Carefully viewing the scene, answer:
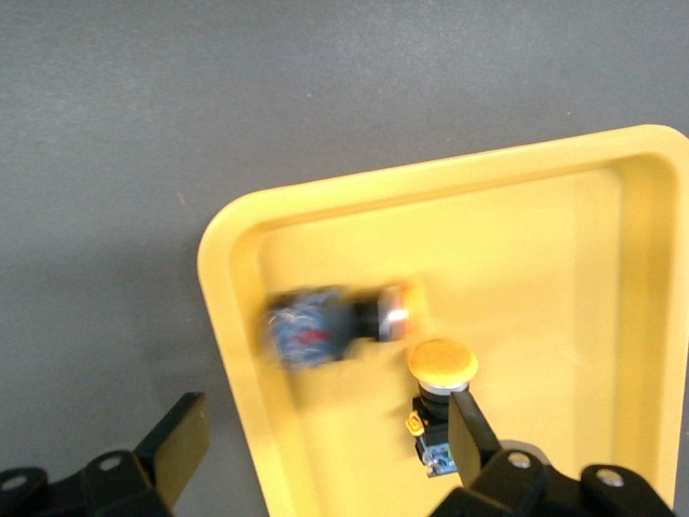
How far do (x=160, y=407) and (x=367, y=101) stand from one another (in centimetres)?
21.3

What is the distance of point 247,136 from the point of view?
0.215 m

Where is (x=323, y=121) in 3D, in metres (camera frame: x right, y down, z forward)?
(-0.012, -0.073, 0.218)

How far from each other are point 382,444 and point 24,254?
23.6cm

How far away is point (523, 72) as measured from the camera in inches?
8.82

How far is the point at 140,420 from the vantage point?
0.816ft

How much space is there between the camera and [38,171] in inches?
8.15

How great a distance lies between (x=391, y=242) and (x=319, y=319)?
0.060m

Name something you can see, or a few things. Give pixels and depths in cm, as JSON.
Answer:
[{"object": "yellow button", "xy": [439, 363], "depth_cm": 23.4}, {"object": "blurred button", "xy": [328, 322], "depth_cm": 22.2}]

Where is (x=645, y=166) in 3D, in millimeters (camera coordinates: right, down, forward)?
(166, -52, 230)

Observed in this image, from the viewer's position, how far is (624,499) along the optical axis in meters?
0.089

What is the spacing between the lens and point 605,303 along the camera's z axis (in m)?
0.269

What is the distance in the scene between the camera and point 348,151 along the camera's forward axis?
0.224 metres

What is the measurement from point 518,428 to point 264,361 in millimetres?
184

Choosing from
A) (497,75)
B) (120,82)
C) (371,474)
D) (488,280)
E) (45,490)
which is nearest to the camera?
(45,490)

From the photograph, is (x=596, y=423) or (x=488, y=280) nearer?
(x=488, y=280)

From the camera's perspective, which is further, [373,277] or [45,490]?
[373,277]

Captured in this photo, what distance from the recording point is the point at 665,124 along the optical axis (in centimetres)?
24.3
